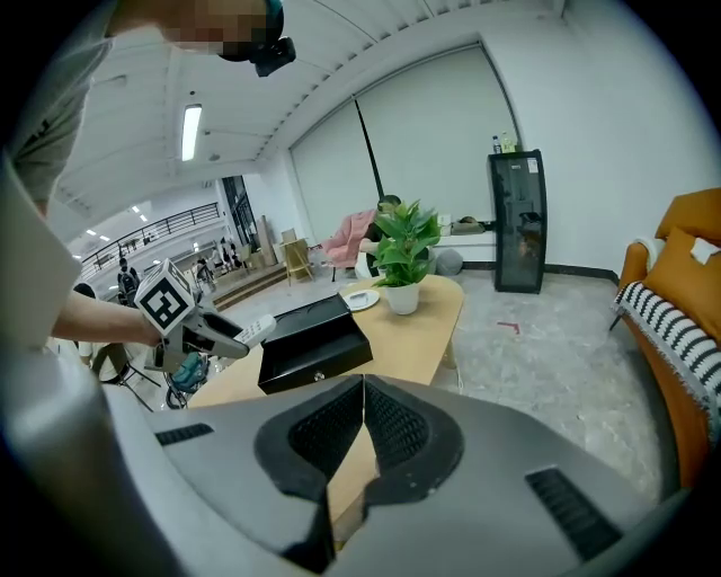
1. Compare the depth of the spot at pixel (272, 183) and the container at (317, 339); which is closer to the camera?
the container at (317, 339)
2. At what distance from the camera does the spot at pixel (397, 149) appear?
1.74 m
3. How far does the spot at pixel (255, 169) lie from the point of view of this shot?
3.13 m
4. Looking at this photo, what's the depth of the spot at pixel (468, 242)?
1.65 m
5. what is distance between the spot at pixel (468, 242) and the container at (317, 339)
1.87 m
6. What is the distance between the camera and the spot at pixel (456, 219)?
1.73 m
7. The spot at pixel (430, 186) and the spot at pixel (415, 379): which one is nearer to the camera?
the spot at pixel (415, 379)
